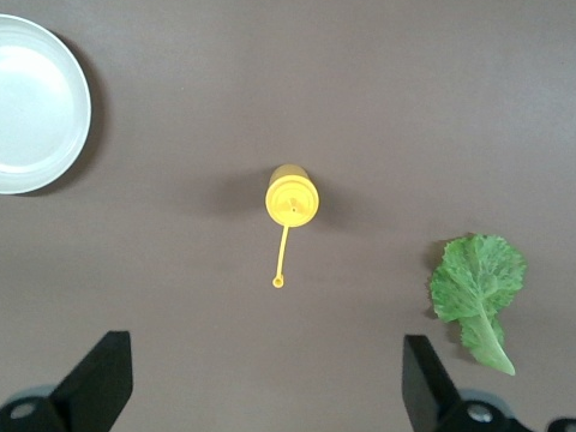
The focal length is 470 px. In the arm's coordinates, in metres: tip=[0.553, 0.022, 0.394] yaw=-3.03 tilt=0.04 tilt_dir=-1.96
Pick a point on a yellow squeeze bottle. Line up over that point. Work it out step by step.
Yellow squeeze bottle: pixel (292, 193)
Going straight down, the gripper lands at: (281, 221)
Error right in the picture ≈ 0.009 m
Error up in the picture ≈ 0.024 m
Picture right, in the arm's axes = (cos(yaw), sin(yaw)) = (cos(-3.03), sin(-3.03)) = (-0.994, -0.111)
Picture up, in the arm's axes = (-sin(yaw), cos(yaw)) = (0.111, -0.994)
Move = error right × picture right + error up × picture up = 0.009 × (-0.994, -0.111) + 0.024 × (0.111, -0.994) = (-0.006, -0.025) m
New position = tip + move = (0.553, 0.022) + (-0.006, -0.025) = (0.547, -0.003) m
Length of the move = √((-0.006)² + (-0.025)²) = 0.026 m
Lined up to begin with (within 0.02 m)? 0.026 ≥ 0.02, so no
